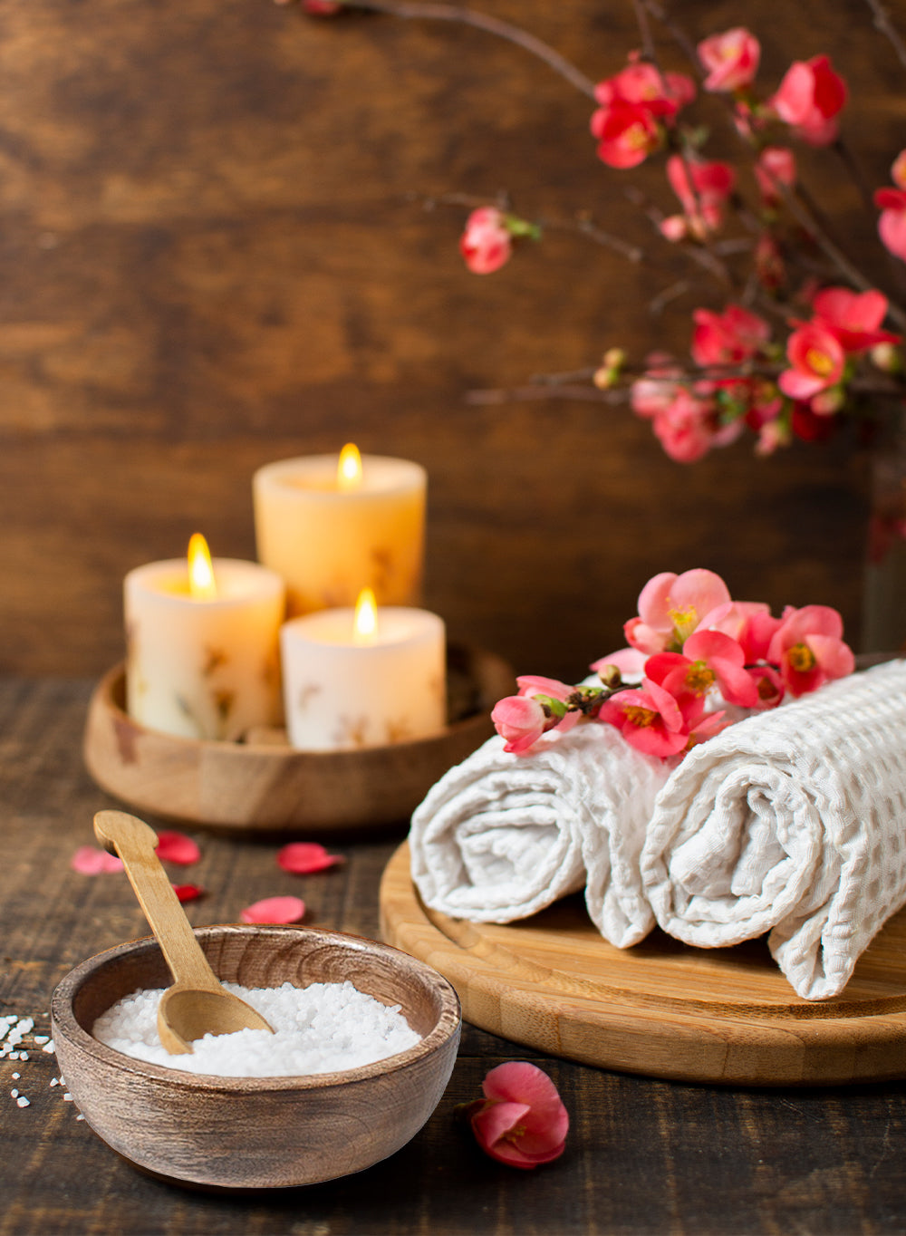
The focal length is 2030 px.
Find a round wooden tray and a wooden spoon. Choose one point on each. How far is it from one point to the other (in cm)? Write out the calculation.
Round wooden tray: at (281, 767), depth ≈ 92.8 cm
Wooden spoon: at (176, 942), depth ≈ 72.6 cm
Difference in the image plane ≈ 5.2 cm
Depth difference = 92.8 - 72.6 = 20.2 cm
Total distance = √(difference in the image plane² + depth difference²) = √(5.2² + 20.2²) = 20.9 cm
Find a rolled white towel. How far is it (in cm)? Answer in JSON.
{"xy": [540, 831], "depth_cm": 79.5}
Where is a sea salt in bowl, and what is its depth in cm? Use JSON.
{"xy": [258, 1104], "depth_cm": 64.2}
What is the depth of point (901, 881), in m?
0.755
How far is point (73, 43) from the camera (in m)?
1.105
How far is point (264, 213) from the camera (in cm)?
113.0
